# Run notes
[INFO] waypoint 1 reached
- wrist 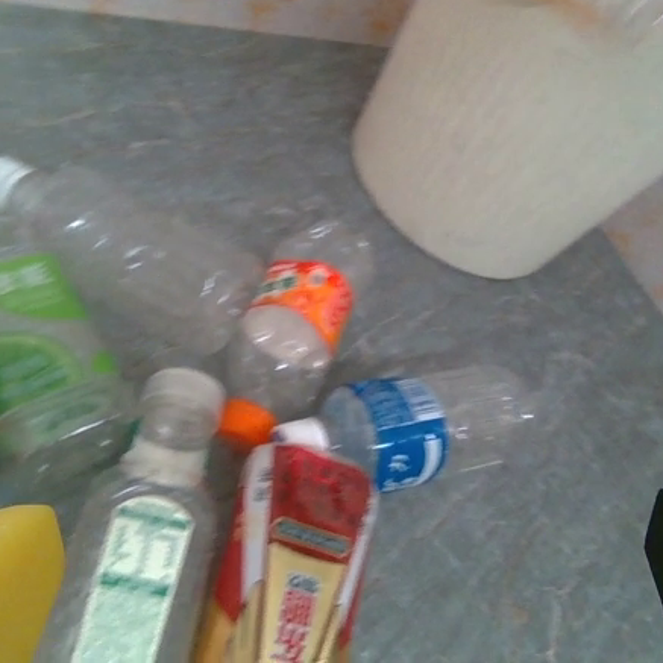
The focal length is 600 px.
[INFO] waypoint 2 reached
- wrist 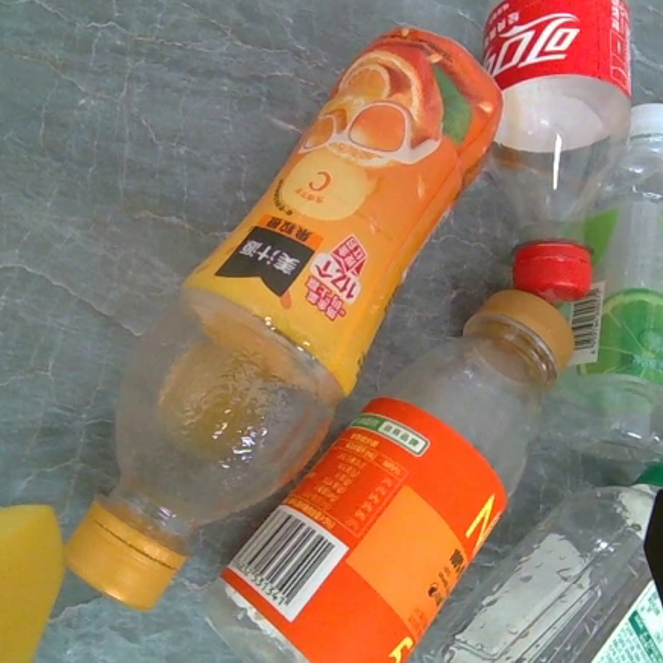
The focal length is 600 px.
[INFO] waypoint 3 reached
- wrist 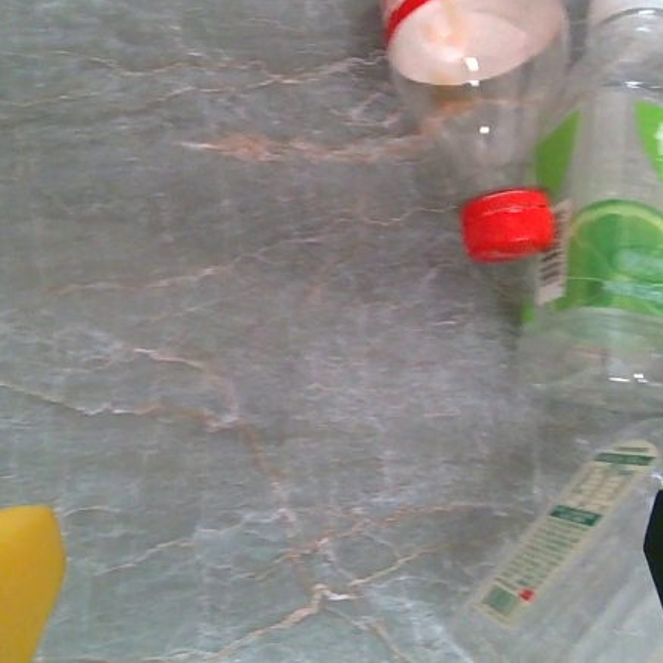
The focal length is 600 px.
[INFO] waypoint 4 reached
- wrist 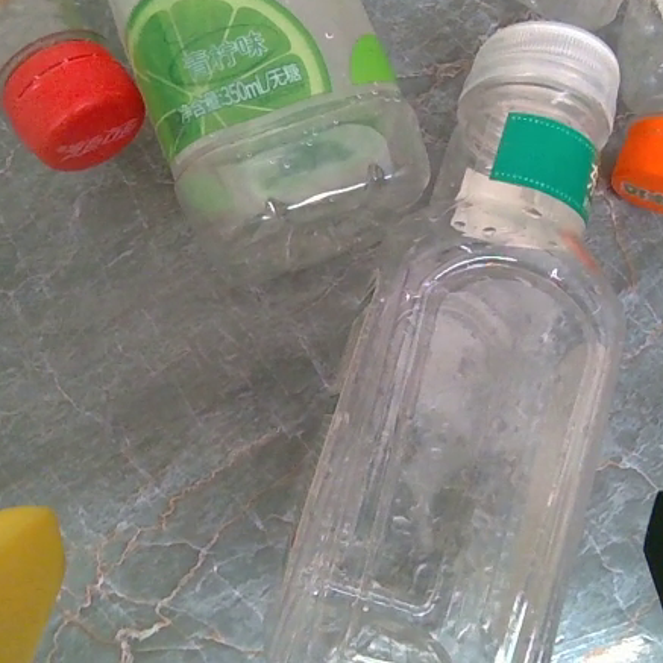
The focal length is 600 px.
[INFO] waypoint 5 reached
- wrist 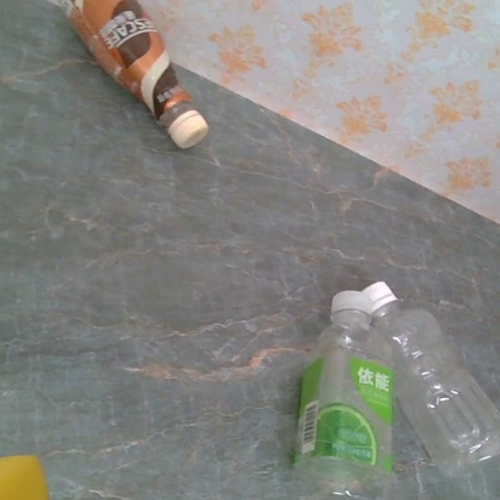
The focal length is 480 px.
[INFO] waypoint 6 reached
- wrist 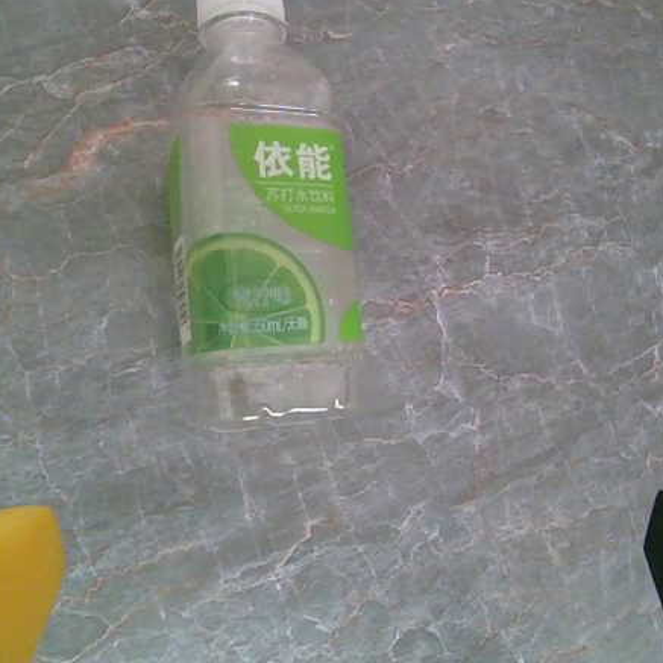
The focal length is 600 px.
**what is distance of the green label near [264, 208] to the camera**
I'd estimate 186 millimeters.

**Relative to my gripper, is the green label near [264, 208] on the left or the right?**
I'm going with left.

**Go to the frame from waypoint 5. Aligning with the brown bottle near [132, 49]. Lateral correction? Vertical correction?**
Slide 122 millimeters left and 82 millimeters up.

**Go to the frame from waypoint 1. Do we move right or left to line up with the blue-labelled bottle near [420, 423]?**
Going by the photo, right.

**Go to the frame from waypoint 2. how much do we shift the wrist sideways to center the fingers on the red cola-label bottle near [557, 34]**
Roughly 80 millimeters right.

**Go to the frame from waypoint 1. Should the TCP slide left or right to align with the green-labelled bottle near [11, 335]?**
Should be left.

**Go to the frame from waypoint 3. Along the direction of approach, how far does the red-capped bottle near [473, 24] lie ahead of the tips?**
Looks like 149 millimeters.

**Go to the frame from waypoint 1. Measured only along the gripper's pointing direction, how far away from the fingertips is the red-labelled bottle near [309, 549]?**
Roughly 114 millimeters ahead of the tips.

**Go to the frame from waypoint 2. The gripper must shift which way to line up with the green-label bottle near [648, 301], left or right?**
right

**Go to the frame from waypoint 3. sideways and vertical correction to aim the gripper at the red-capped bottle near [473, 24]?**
Move 39 millimeters right and 68 millimeters up.

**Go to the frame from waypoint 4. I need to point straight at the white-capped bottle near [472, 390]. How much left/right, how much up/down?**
It needs 24 millimeters right and 3 millimeters up.

